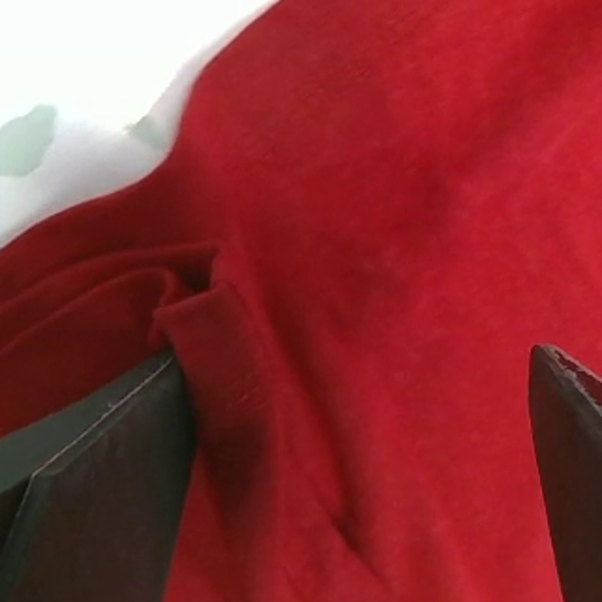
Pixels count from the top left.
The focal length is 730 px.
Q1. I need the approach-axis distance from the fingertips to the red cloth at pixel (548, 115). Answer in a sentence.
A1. In the pointing direction, the distance still to close between the jaws and the red cloth is 74 millimetres.

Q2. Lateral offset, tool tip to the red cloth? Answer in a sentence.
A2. The lateral offset of the red cloth from the gripper fingertips is 47 millimetres to the right.

